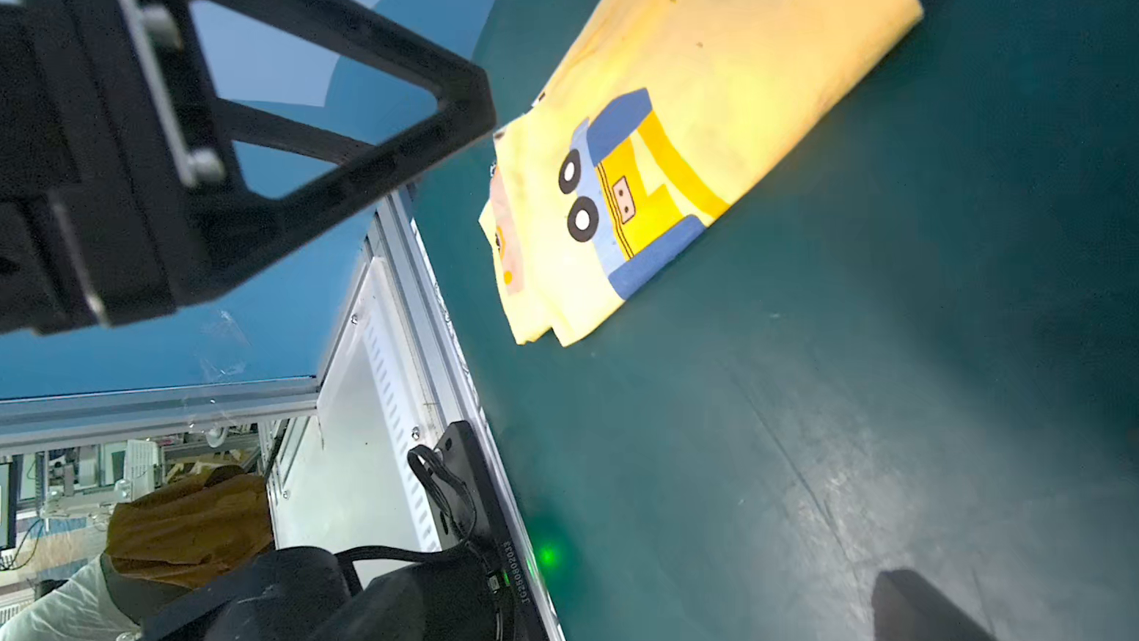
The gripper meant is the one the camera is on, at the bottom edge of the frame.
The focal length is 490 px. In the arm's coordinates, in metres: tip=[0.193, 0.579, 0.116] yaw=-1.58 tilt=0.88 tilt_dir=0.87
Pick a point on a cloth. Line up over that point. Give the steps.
Cloth: pixel (748, 15)
Spot straight below the gripper: (830, 511)
Gap right in the picture: about -0.018 m
Gap up in the picture: about 0.159 m
Picture right, in the arm's axes = (cos(yaw), sin(yaw)) = (cos(-1.58), sin(-1.58)) = (-0.009, -1.000)
Picture up, in the arm's axes = (-sin(yaw), cos(yaw)) = (1.000, -0.009)
Move = gap right * picture right + gap up * picture up = -0.018 * (-0.009, -1.000) + 0.159 * (1.000, -0.009) = (0.159, 0.017) m
Goal = tip + move = (0.193, 0.579) + (0.159, 0.017) = (0.352, 0.596) m
Length of the move = sqrt(0.159^2 + 0.017^2) = 0.160 m
Lined up before moving (within 0.02 m)? 0.160 >= 0.02, so no
